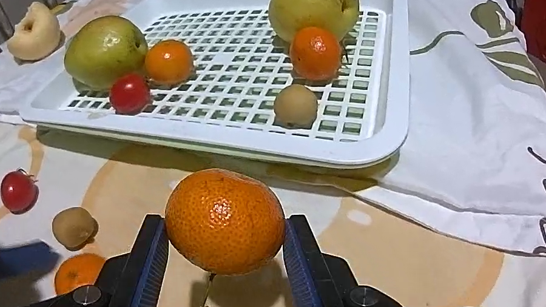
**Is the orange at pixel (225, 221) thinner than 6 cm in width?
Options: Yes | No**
Yes

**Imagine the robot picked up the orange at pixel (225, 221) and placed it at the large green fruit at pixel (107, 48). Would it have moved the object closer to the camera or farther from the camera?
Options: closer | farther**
farther

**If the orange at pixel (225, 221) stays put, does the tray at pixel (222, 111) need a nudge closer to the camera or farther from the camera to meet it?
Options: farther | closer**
closer

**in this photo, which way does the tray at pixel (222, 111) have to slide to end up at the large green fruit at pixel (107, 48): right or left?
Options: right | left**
left

